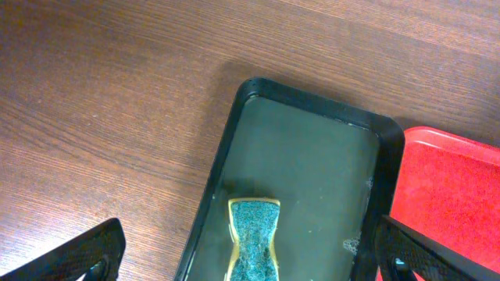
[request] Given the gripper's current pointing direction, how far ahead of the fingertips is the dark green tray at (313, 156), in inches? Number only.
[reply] 7.6
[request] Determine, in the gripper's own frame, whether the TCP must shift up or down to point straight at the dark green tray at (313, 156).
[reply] down
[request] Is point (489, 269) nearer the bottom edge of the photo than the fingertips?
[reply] yes
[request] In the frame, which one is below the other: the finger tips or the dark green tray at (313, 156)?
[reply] the finger tips
